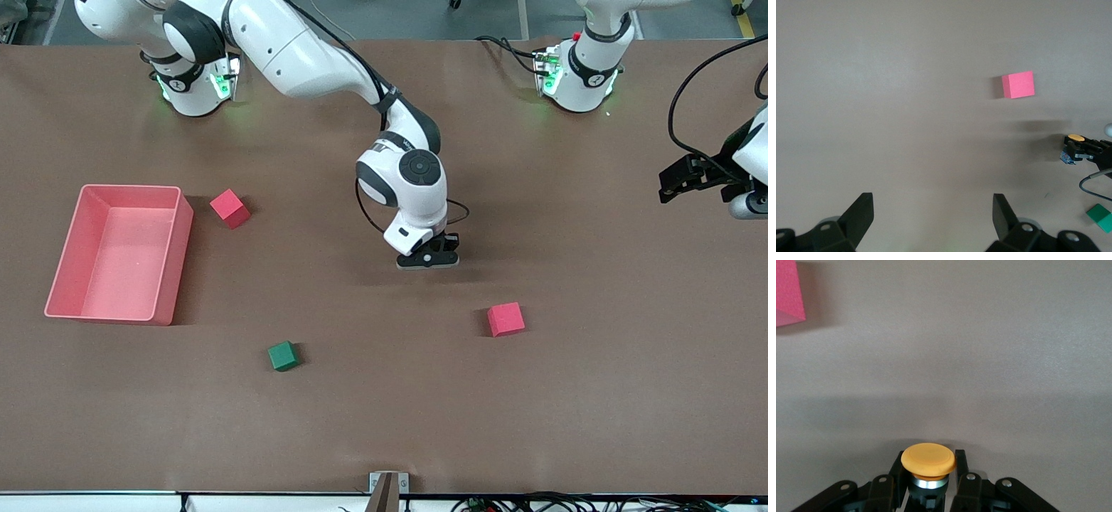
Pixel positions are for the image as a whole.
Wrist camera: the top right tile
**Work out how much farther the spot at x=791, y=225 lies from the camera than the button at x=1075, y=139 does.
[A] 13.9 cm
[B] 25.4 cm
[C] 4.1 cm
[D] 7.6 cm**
A

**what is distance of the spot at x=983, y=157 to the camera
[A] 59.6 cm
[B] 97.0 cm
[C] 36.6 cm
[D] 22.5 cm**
A

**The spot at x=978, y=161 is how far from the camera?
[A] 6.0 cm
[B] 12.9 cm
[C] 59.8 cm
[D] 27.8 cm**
C

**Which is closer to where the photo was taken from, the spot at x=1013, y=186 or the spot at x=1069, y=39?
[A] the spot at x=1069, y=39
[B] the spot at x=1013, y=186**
A

